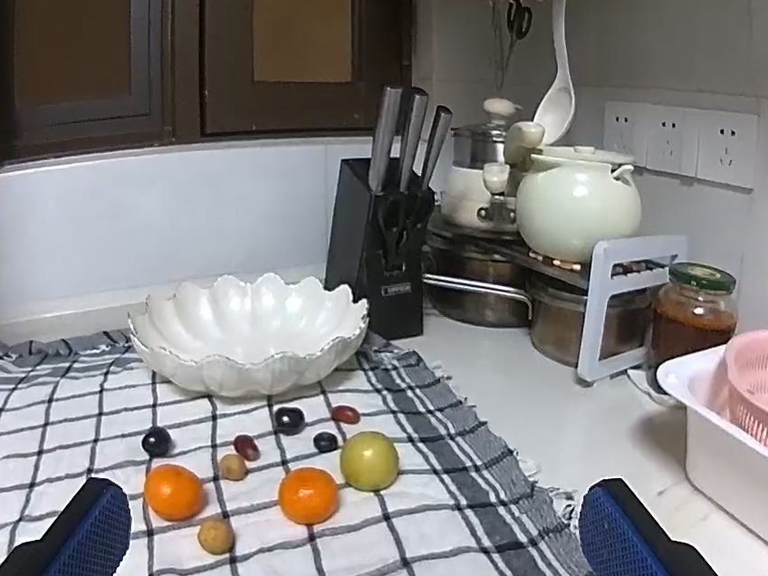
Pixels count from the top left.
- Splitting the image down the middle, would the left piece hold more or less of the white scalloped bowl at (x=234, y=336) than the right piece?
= more
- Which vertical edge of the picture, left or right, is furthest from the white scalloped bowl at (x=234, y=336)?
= right
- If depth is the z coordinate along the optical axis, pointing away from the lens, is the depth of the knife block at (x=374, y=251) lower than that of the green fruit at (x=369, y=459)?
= no
